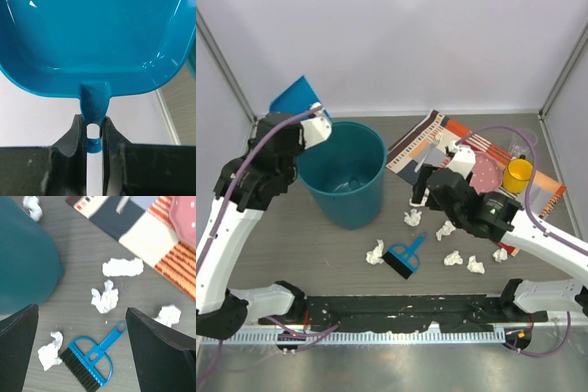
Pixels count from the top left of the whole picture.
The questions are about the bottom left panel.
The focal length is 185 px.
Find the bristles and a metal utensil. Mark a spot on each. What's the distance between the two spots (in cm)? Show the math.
Bristles: at (80, 371), depth ≈ 37.8 cm
Metal utensil: at (126, 197), depth ≈ 39.6 cm
Difference in the image plane ≈ 38.0 cm
Depth difference = 39.6 − 37.8 = 1.8 cm
Total distance = √(difference in the image plane² + depth difference²) = √(38.0² + 1.8²) = 38.0 cm
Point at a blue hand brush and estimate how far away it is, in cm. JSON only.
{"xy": [91, 357], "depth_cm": 37.9}
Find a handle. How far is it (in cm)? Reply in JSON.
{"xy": [109, 339], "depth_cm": 37.0}
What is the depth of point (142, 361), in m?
0.112
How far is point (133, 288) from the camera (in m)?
0.370
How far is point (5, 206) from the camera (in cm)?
22.4
